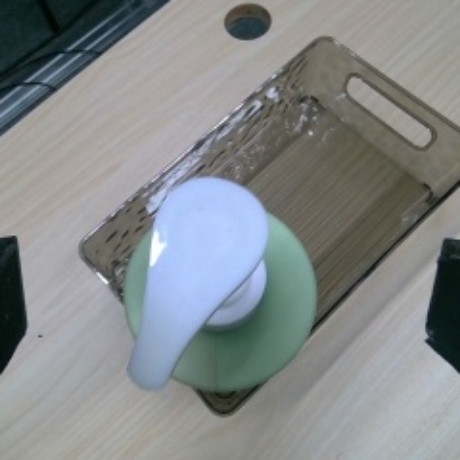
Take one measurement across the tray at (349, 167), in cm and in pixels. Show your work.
True size ≈ 17.0 cm
Edge pixels: (211, 131), (360, 280)
Apparent size = sqrt((360 - 211)^2 + (280 - 131)^2) = 211 px
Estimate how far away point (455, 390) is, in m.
0.313
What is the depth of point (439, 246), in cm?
34.7
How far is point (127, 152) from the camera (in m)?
0.408
